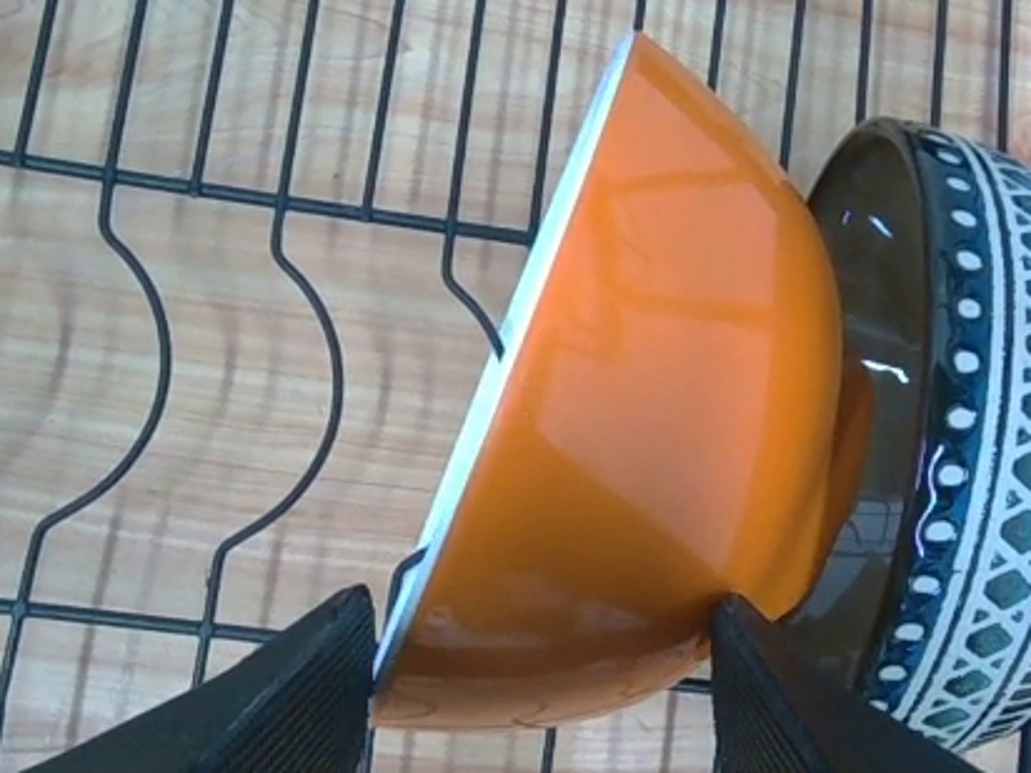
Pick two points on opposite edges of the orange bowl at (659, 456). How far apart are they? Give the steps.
Real size ≈ 7.8 cm
Edges: (551, 726), (775, 166)
Size in the image = sqrt((775 - 551)^2 + (726 - 166)^2) = 603 px
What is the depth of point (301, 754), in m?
0.106
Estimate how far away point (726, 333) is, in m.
0.127
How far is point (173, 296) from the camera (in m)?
0.242
